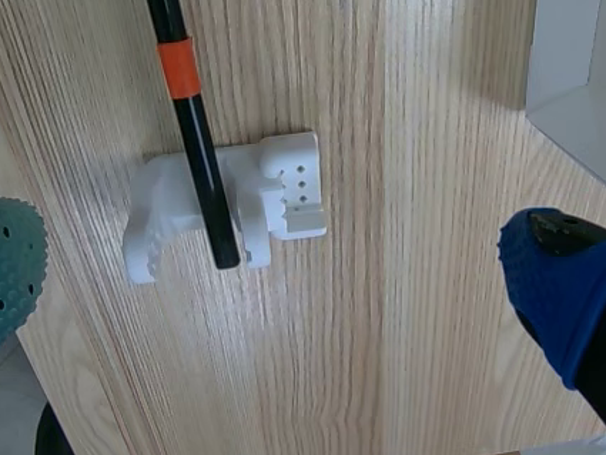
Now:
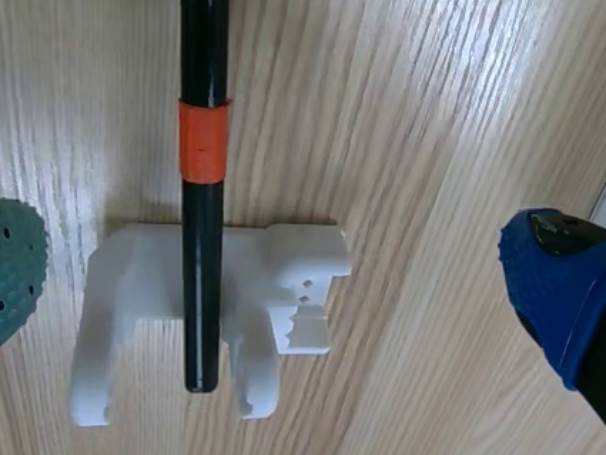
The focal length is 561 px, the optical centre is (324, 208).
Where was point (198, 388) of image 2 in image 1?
[222, 263]
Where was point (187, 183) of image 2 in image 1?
[175, 101]
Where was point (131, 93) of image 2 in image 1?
[136, 56]
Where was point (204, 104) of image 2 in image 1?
[171, 40]
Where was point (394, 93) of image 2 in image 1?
[321, 17]
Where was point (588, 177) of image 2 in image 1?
[510, 55]
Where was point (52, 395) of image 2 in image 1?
[136, 311]
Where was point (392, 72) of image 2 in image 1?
[315, 0]
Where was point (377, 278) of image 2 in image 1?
[359, 175]
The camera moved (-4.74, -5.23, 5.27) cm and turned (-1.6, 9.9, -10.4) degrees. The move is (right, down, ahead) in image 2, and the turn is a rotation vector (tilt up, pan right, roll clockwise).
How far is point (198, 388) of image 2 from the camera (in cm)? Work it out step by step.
In image 1: (222, 263)
Lens distortion: small
With the camera's turn undone = (222, 263) rotated by (1.6, -9.9, 10.4) degrees = (111, 220)
Parallax in y = 220 - 388 = -168 px
Pixels from centre = 220 - 208 = 12 px
Depth = (focal length * move down - pixels from centre * move ahead) / parallax = (561 * (-5.23) - 12 * 5.27) / (-168) = (-2934.03 - 63.24) / (-168) = -2997.27 / (-168) = 17.8 cm
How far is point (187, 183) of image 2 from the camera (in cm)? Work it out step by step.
In image 1: (175, 101)
Lens distortion: small
With the camera's turn undone = (175, 101) rotated by (1.6, -9.9, 10.4) degrees = (90, 42)
Parallax in y = 42 - 183 = -141 px
Pixels from centre = 42 - 208 = -166 px
Depth = (focal length * move down - pixels from centre * move ahead) / parallax = (561 * (-5.23) - (-166) * 5.27) / (-141) = (-2934.03 - (-874.82)) / (-141) = -2059.21 / (-141) = 14.6 cm
